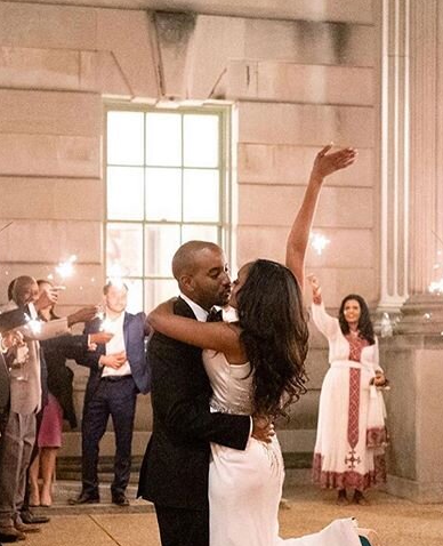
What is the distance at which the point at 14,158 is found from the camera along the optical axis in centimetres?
1255

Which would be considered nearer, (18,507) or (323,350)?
(18,507)

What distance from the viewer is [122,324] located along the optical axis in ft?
37.1

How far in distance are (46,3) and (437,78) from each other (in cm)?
408

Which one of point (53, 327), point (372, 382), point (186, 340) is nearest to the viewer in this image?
point (186, 340)

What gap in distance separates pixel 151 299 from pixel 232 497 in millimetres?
8535

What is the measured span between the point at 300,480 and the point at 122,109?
438 centimetres

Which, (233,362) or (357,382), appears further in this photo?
(357,382)

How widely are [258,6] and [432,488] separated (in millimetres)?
5450

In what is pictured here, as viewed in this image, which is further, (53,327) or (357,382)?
(357,382)

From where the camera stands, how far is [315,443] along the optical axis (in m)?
12.3

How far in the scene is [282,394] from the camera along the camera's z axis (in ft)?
16.4

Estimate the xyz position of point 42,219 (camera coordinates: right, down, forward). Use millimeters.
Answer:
(-1815, -538, 12570)

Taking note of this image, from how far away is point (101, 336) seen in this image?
35.4 feet

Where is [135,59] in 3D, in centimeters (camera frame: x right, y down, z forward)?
(-90, -222, 1298)

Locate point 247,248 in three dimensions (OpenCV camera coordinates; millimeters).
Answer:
(272, -259, 13046)

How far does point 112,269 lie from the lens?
1316cm

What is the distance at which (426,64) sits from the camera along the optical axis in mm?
12760

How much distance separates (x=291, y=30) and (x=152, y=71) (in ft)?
5.24

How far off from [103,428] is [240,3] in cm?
492

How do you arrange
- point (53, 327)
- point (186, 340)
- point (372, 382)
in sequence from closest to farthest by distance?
point (186, 340)
point (53, 327)
point (372, 382)

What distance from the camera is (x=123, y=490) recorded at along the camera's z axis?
11.0 metres

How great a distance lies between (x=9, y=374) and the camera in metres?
9.49
